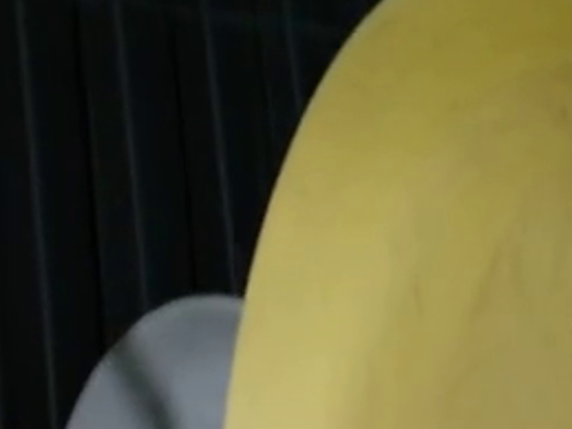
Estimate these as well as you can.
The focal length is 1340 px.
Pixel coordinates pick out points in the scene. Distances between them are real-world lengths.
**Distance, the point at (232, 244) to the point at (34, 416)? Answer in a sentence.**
It's about 3.2 inches.

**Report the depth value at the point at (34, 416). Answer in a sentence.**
I'd estimate 14.0 inches.

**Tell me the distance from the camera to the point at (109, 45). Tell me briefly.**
Around 15.7 inches.

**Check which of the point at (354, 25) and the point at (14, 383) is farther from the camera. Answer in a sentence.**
The point at (354, 25) is farther.

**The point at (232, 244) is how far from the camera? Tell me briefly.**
About 15.7 inches from the camera.

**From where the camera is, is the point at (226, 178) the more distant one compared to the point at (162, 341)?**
yes

